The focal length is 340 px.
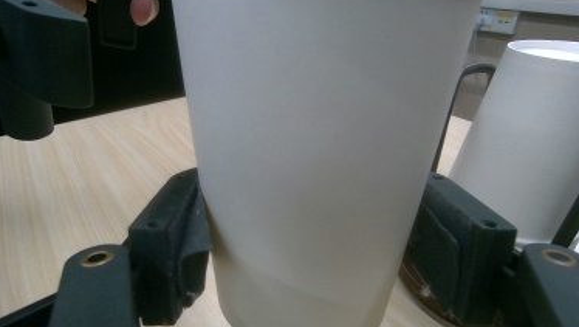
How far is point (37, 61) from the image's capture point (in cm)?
7.2

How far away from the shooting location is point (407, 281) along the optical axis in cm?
21.7

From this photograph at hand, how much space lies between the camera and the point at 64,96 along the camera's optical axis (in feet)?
0.254

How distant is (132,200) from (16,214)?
0.091 meters

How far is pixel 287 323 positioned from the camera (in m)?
0.073

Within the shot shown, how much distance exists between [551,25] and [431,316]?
4.868 ft

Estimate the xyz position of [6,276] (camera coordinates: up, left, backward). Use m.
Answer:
(-0.075, 0.189, -0.214)

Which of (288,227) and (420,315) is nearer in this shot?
(288,227)

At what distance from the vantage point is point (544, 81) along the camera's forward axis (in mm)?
153

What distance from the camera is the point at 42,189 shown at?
298 mm

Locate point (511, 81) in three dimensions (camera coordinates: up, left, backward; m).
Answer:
(0.039, -0.106, -0.165)

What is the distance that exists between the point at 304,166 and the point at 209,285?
0.186m

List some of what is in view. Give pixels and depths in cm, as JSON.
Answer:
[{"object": "white cup", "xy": [311, 137], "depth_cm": 5.2}]

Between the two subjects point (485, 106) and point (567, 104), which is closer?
point (567, 104)

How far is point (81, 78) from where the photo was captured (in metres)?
0.077

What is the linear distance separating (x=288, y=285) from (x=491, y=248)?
0.130 feet

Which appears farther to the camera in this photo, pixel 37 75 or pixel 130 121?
pixel 130 121

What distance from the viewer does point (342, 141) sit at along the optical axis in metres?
0.053
